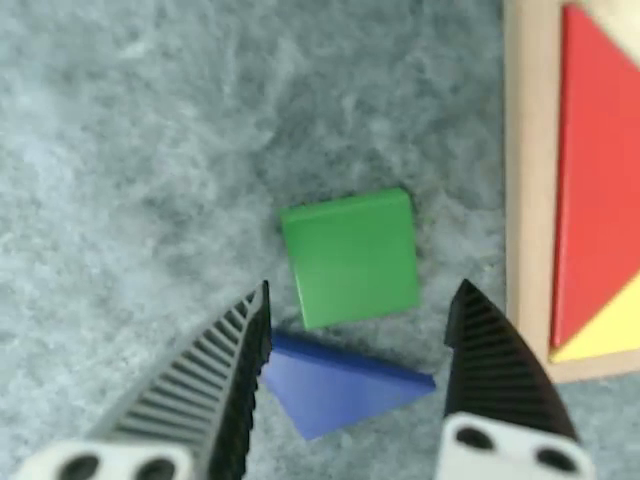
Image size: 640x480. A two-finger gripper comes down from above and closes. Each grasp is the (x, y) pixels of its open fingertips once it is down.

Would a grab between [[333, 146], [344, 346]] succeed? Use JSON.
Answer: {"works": false, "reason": "blocked"}

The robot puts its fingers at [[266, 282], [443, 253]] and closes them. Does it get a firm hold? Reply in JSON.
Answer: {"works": true}

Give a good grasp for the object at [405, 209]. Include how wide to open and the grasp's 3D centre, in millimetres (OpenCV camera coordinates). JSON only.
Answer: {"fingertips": [[256, 271], [450, 236]], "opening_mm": 59, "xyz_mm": [10, 3, 135]}

